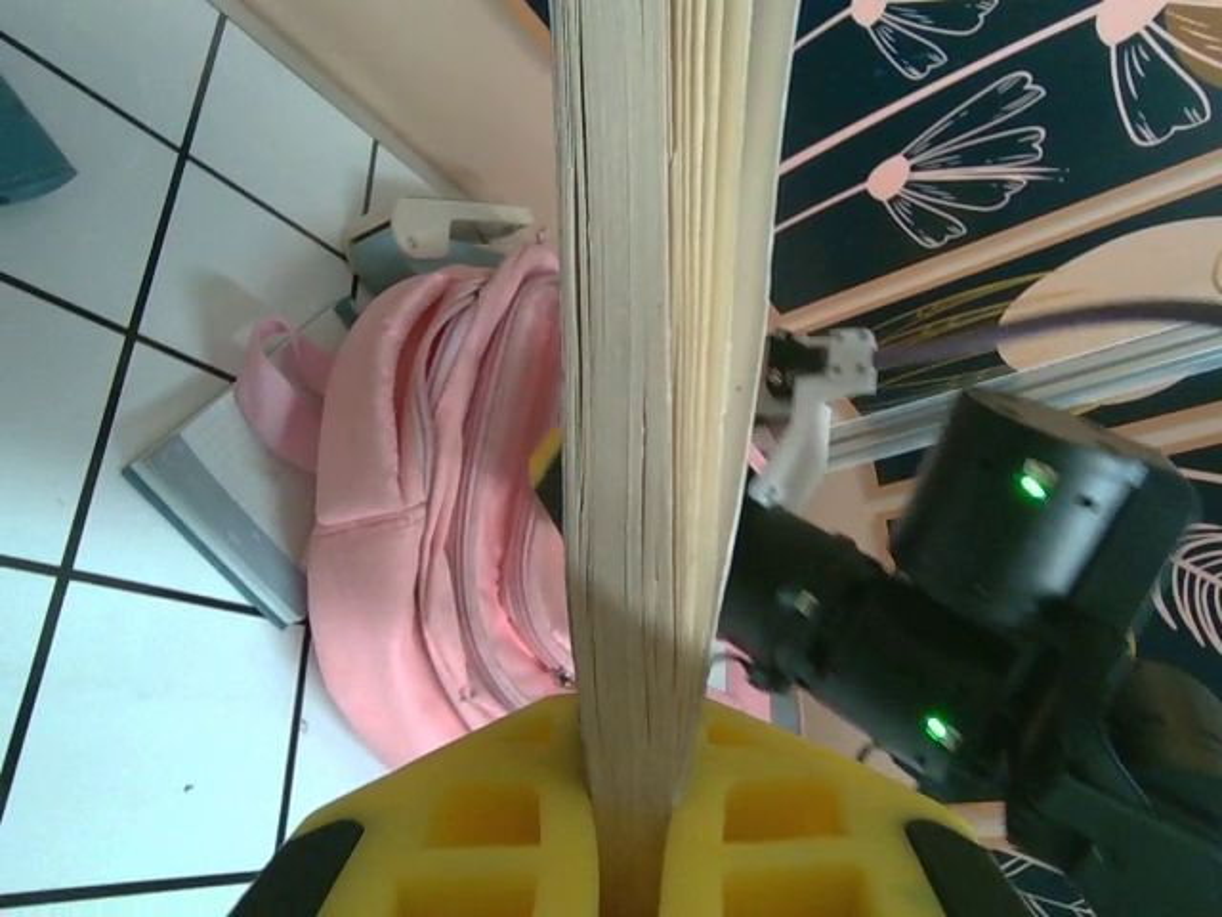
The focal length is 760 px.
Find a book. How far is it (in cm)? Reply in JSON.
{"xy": [235, 501], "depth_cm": 31.1}
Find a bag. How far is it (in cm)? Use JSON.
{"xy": [434, 558], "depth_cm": 32.2}
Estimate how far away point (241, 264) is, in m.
0.357
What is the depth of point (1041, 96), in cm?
50.2
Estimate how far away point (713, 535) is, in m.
0.071
